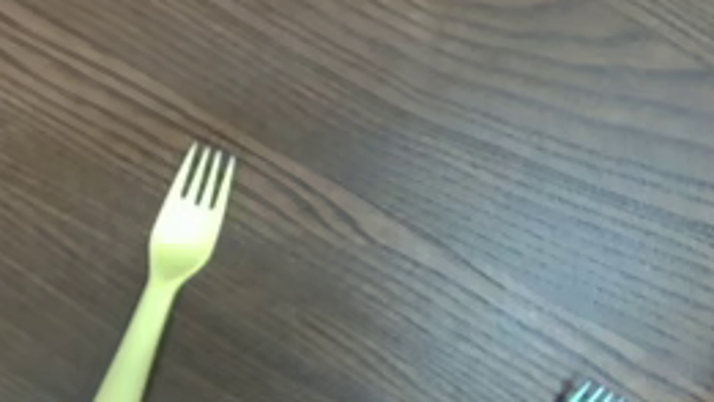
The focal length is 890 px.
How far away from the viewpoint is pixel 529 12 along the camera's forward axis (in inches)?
14.93

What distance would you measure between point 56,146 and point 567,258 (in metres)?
0.217

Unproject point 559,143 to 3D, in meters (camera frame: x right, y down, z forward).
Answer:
(0.086, -0.024, 0.376)

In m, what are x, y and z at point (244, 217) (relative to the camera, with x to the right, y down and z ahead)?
(-0.046, 0.007, 0.371)

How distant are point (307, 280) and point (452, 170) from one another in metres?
0.076

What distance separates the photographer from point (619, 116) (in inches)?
14.84

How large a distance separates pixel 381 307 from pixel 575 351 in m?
0.084

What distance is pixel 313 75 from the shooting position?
14.80 inches

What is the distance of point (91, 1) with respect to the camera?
37.7 centimetres

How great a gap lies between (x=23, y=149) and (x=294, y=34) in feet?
0.397

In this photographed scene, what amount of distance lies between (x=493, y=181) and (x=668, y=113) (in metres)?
0.081

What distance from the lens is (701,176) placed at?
0.376 meters

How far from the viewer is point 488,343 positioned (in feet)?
1.212

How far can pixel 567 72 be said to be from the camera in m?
0.378

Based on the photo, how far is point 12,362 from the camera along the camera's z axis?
1.201 ft

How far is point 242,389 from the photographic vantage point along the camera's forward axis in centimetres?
36.6

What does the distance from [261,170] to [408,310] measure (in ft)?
0.277

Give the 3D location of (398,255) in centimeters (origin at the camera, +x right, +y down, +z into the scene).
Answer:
(1.8, 2.3, 37.1)
